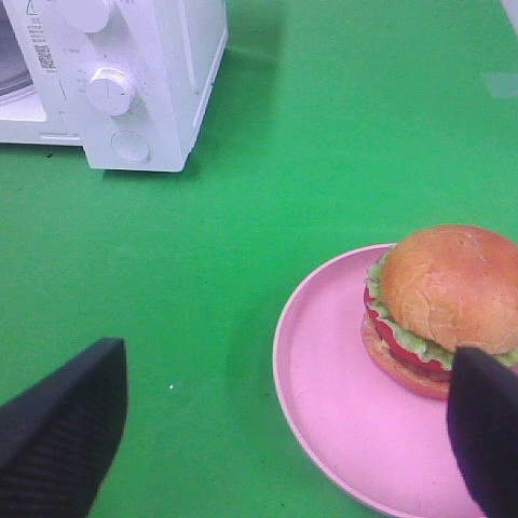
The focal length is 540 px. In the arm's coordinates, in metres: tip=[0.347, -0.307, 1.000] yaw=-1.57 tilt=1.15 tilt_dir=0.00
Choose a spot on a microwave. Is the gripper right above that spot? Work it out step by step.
Microwave: pixel (110, 78)
Going straight down, the gripper lands: below the image
Gap right in the image ~ -0.141 m
Gap up in the image ~ 0.339 m
Image right, in the arm's axes = (cos(yaw), sin(yaw)) = (cos(-1.57), sin(-1.57)) = (0.001, -1.000)
Image up, in the arm's axes = (-sin(yaw), cos(yaw)) = (1.000, 0.001)
Move = gap right * image right + gap up * image up = -0.141 * (0.001, -1.000) + 0.339 * (1.000, 0.001) = (0.339, 0.141) m
Target = tip + move = (0.347, -0.307) + (0.339, 0.141) = (0.686, -0.166) m
Distance to move = sqrt(0.339**2 + 0.141**2) = 0.367 m
Lined up (within 0.02 m)? 0.367 >= 0.02, so no
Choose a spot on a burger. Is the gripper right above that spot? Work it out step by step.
Burger: pixel (455, 286)
Going straight down, the gripper lands: below the image
Gap right in the image ~ 0.110 m
Gap up in the image ~ 0.162 m
Image right, in the arm's axes = (cos(yaw), sin(yaw)) = (cos(-1.57), sin(-1.57)) = (0.001, -1.000)
Image up, in the arm's axes = (-sin(yaw), cos(yaw)) = (1.000, 0.001)
Move = gap right * image right + gap up * image up = 0.110 * (0.001, -1.000) + 0.162 * (1.000, 0.001) = (0.162, -0.110) m
Target = tip + move = (0.347, -0.307) + (0.162, -0.110) = (0.509, -0.417) m
Distance to move = sqrt(0.162**2 + (-0.110)**2) = 0.196 m
Lined up (within 0.02 m)? 0.196 >= 0.02, so no
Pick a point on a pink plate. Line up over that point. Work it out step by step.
Pink plate: pixel (376, 437)
Going straight down, the gripper lands: below the image
Gap right in the image ~ 0.063 m
Gap up in the image ~ 0.105 m
Image right, in the arm's axes = (cos(yaw), sin(yaw)) = (cos(-1.57), sin(-1.57)) = (0.001, -1.000)
Image up, in the arm's axes = (-sin(yaw), cos(yaw)) = (1.000, 0.001)
Move = gap right * image right + gap up * image up = 0.063 * (0.001, -1.000) + 0.105 * (1.000, 0.001) = (0.105, -0.063) m
Target = tip + move = (0.347, -0.307) + (0.105, -0.063) = (0.452, -0.370) m
Distance to move = sqrt(0.105**2 + (-0.063)**2) = 0.122 m
Lined up to begin with (within 0.02 m)? 0.122 >= 0.02, so no
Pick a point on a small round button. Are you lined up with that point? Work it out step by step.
Small round button: pixel (89, 15)
Going straight down, the gripper lands: below the image
Gap right in the image ~ -0.144 m
Gap up in the image ~ 0.333 m
Image right, in the arm's axes = (cos(yaw), sin(yaw)) = (cos(-1.57), sin(-1.57)) = (0.001, -1.000)
Image up, in the arm's axes = (-sin(yaw), cos(yaw)) = (1.000, 0.001)
Move = gap right * image right + gap up * image up = -0.144 * (0.001, -1.000) + 0.333 * (1.000, 0.001) = (0.333, 0.144) m
Target = tip + move = (0.347, -0.307) + (0.333, 0.144) = (0.680, -0.163) m
Distance to move = sqrt(0.333**2 + 0.144**2) = 0.363 m
Lined up (within 0.02 m)? 0.363 >= 0.02, so no
